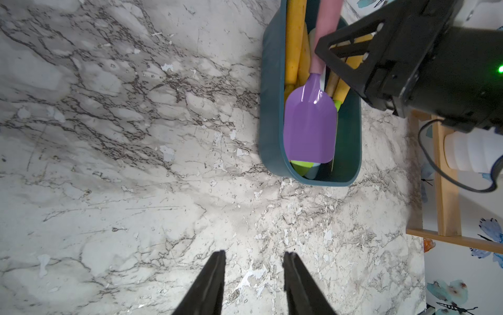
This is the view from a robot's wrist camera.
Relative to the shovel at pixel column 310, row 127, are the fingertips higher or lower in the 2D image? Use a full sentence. The fingertips are lower in the 2D image.
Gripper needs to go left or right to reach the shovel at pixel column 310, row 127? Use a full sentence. In the photo, the shovel at pixel column 310, row 127 is found to the right of the gripper.
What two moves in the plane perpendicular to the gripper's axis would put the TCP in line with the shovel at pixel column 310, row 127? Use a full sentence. The in-plane displacement from the gripper axis to the shovel at pixel column 310, row 127 amounts to 0.068 meters to the right and 0.025 meters up.
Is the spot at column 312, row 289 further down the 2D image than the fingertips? Yes.
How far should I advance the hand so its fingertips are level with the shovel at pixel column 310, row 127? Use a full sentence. The forward offset of the shovel at pixel column 310, row 127 from the gripper's fingertips along the gripper's pointing direction is 0.143 meters.
